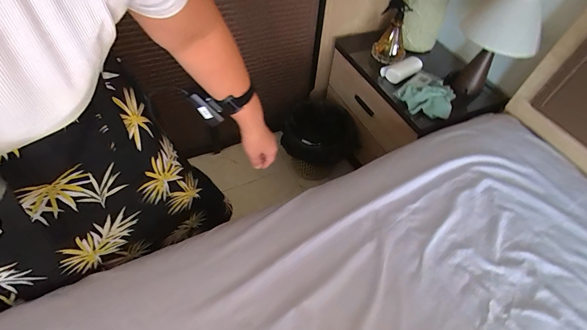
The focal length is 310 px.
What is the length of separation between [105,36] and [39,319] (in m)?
0.55

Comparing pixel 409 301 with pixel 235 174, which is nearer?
pixel 409 301

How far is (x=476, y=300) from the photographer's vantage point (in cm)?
59.1

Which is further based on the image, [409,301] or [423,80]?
[423,80]

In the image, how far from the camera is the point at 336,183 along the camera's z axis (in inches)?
29.08

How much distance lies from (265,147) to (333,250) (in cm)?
25.4

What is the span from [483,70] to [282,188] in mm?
849

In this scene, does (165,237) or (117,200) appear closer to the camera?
(117,200)

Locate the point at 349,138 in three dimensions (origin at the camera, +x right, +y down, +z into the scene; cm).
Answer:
(22.7, -10.7, 125.0)

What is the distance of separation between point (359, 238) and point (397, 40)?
0.75m

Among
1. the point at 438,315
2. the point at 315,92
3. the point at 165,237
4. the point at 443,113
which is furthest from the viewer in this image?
the point at 315,92

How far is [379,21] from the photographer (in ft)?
3.57

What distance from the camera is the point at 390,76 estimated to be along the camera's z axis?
100.6 cm

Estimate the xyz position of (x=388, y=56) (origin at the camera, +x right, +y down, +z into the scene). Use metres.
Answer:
(0.331, -0.380, 1.068)

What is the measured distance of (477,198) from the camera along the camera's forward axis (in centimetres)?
70.6

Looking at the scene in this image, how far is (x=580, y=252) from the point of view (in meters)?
0.65

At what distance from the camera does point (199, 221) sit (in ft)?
2.96

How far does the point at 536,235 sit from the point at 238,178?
106.4 cm

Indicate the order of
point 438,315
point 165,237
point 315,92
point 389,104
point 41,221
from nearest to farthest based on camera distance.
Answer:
point 41,221 → point 438,315 → point 165,237 → point 389,104 → point 315,92

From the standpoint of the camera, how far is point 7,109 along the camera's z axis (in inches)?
9.17

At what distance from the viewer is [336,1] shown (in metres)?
1.10

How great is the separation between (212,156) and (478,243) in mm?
1079

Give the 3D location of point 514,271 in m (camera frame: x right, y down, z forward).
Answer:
(0.447, 0.215, 0.619)
